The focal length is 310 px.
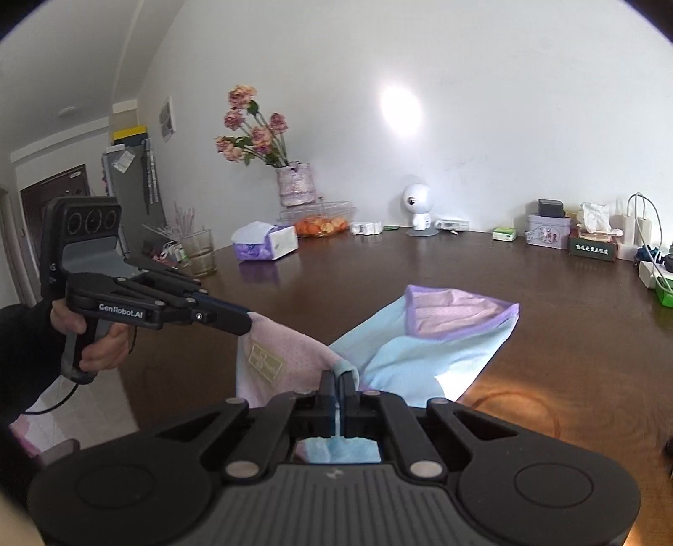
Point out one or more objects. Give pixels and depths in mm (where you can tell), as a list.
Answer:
- tissue box [265,242]: 718 mm
- flower vase [295,185]: 1026 mm
- glass [198,252]
- garment [425,349]: 286 mm

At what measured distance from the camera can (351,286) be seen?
50.8 cm

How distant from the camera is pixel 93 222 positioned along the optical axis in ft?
0.68

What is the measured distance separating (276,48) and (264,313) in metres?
1.11

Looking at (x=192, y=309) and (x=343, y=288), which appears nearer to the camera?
(x=192, y=309)

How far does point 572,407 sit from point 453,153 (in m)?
0.69

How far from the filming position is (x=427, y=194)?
0.71 m

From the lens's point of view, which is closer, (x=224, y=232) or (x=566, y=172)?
(x=566, y=172)

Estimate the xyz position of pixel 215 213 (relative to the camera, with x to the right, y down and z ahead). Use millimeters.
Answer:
(-779, -578, 1865)

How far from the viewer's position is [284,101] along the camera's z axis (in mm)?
1009

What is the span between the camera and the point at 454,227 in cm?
72.8

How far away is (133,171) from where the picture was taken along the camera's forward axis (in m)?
2.50

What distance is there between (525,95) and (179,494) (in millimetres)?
799

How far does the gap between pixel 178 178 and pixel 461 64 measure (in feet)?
7.55

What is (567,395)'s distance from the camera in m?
0.20

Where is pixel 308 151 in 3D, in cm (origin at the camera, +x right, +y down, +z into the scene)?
(-10.0, -54.6, 103.5)

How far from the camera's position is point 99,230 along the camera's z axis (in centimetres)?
21.8

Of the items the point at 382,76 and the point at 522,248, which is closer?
the point at 522,248
